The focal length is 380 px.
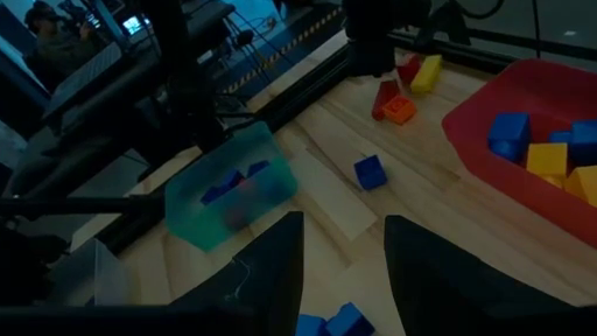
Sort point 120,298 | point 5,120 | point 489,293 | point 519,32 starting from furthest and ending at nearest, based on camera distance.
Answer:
point 5,120, point 519,32, point 120,298, point 489,293

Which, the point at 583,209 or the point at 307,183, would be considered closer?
the point at 583,209

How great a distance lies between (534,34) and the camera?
1.796 metres

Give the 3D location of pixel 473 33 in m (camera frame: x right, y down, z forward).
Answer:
(0.976, -0.748, 2.046)

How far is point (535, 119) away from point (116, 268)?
0.598 metres

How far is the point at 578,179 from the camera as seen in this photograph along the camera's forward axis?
11.77 inches

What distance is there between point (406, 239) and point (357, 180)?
407mm

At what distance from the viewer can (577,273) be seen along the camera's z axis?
0.948 ft

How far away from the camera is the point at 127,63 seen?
94.8 centimetres

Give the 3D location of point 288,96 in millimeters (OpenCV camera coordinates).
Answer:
(-18, -135, 714)

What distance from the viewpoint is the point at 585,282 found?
0.925ft

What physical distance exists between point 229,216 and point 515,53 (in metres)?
1.784

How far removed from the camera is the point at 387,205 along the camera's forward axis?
435mm

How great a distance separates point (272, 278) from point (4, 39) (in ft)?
15.606

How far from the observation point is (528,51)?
67.65 inches

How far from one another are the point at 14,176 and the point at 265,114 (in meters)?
0.733

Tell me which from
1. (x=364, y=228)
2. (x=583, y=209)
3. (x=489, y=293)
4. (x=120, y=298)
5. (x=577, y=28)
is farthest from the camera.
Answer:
(x=577, y=28)

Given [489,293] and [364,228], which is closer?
[489,293]

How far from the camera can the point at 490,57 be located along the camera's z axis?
499 millimetres

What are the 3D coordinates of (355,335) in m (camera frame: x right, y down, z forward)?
(0.049, 0.146, 0.328)

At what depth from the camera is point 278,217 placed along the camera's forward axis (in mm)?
517

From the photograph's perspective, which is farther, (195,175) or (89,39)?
(89,39)

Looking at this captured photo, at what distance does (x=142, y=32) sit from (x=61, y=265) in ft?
2.313
